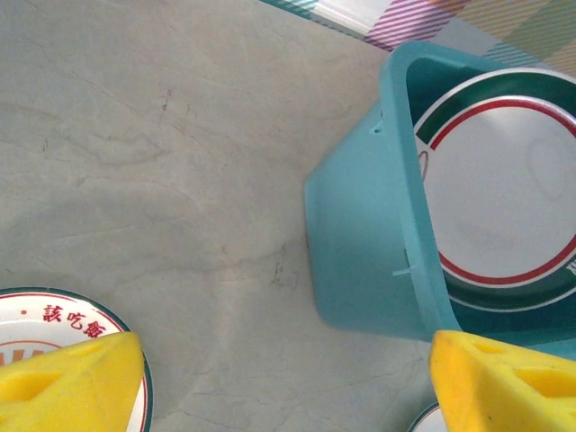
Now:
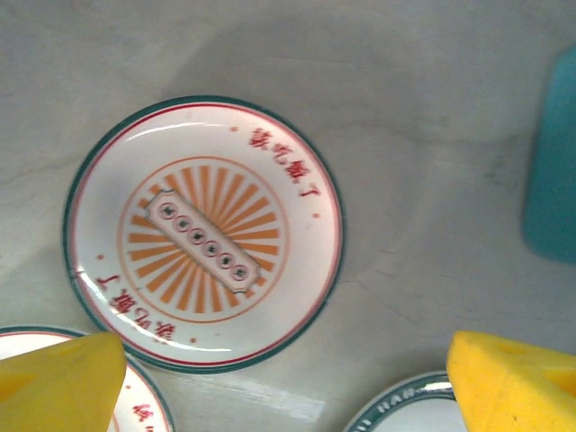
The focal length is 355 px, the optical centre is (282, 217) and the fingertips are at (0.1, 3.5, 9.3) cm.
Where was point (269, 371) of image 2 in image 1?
out of view
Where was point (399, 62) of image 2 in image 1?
[174, 214]
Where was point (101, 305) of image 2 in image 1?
out of view
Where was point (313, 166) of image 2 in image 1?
[108, 322]
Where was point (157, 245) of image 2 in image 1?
out of view
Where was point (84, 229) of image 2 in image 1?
out of view
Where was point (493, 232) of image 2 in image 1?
[291, 325]
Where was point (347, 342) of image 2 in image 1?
out of view
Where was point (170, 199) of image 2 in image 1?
out of view
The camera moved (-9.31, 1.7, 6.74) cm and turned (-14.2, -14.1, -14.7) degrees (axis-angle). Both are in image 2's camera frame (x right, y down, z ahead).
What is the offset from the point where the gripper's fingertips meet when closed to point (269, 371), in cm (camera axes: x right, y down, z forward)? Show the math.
In image 1: out of view, so can't triangulate
Depth ≈ 25.6 cm
Right of the camera = (x − centre x) × depth ÷ focal length = (269 − 282) × 25.6 ÷ 355 = -0.9 cm
Down from the camera = (y − centre y) × depth ÷ focal length = (371 − 217) × 25.6 ÷ 355 = 11.1 cm
Offset = (right, down, depth) − fingertips = (-0.9, 11.1, 25.6) − (0.1, 3.5, 9.3) = (-1.0, 7.6, 16.3) cm
Between the fingers? no
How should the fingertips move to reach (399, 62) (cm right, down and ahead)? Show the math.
In image 1: (174, 214)
Lens distortion: small
With the camera's turn undone = (174, 214) rotated by (14.2, 14.1, 14.7) degrees = (277, 110)
Disparity in x = 277 − 399 = -122 px
Pixels from centre = 277 − 282 = -5 px
Depth = (focal length × move right − pixels from centre × move ahead) ÷ disparity = (355 × (-9.31) − (-5) × 6.74) ÷ (-122) = (-3305.05 − (-33.7)) ÷ (-122) = -3271.35 ÷ (-122) = 26.8 cm
Right of the camera ≈ 8.9 cm
Down from the camera ≈ -11.9 cm
Offset = (right, down, depth) − fingertips = (8.9, -11.9, 26.8) − (0.1, 3.5, 9.3) = (8.8, -15.4, 17.5) cm
Between the fingers? no
